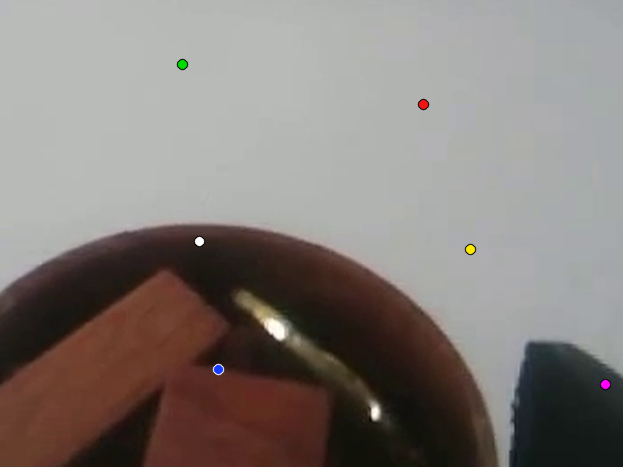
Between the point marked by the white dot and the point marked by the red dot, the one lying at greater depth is the point marked by the red dot.
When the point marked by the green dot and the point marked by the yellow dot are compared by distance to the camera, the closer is the point marked by the yellow dot.
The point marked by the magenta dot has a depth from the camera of 10.9 cm.
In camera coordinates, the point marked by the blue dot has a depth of 10.5 cm.
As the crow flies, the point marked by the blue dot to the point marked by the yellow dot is 16.2 cm.
